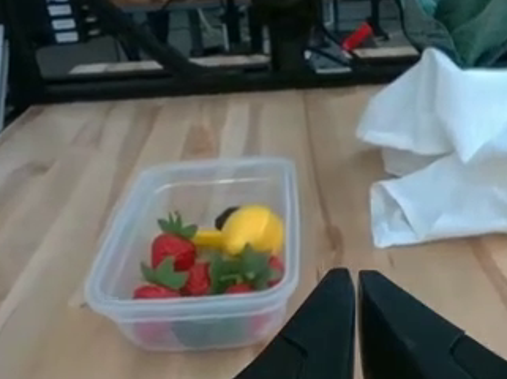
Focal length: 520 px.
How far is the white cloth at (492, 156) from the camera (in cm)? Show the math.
True size ≈ 12.5 cm
Opposite edges: (488, 70), (497, 231)
Size in pixels = √((497 − 488)² + (231 − 70)²) = 161 px
Depth = focal length × true size ÷ size in pixels = 520 × 12.5 ÷ 161 = 40.4 cm
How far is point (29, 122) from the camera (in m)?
0.634
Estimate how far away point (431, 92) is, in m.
0.412
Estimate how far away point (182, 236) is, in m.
0.365
